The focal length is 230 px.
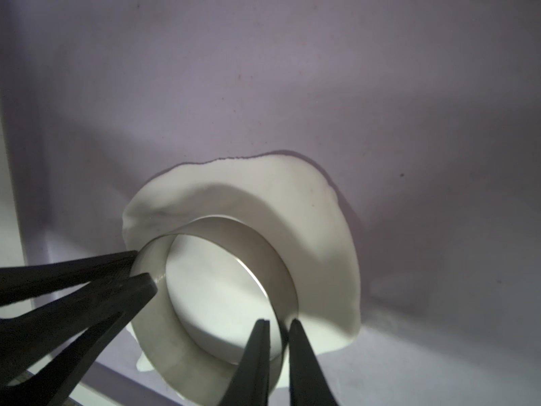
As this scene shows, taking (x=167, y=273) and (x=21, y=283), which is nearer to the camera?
(x=21, y=283)

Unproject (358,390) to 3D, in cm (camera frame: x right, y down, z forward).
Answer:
(4.4, 8.7, 11.3)

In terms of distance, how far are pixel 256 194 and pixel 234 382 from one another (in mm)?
66

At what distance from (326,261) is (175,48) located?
0.374 feet

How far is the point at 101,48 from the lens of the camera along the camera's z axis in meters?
0.119

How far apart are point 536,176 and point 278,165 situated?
0.090 m

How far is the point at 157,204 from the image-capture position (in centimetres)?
12.7

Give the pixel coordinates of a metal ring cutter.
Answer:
(149,316)

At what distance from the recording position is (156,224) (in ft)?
0.429

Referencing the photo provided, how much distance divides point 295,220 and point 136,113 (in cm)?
9.7

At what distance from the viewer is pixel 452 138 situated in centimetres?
8.0

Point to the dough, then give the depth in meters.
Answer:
(301,211), 0.101 meters

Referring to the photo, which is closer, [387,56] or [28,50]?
[387,56]

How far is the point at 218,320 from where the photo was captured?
129 millimetres

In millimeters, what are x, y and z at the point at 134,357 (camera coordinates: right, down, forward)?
(-97, 103, 166)

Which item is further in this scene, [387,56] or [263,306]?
[263,306]

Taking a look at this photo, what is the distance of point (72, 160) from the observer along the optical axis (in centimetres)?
14.3

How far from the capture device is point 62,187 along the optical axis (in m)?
0.152

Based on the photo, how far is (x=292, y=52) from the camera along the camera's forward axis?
3.55 inches
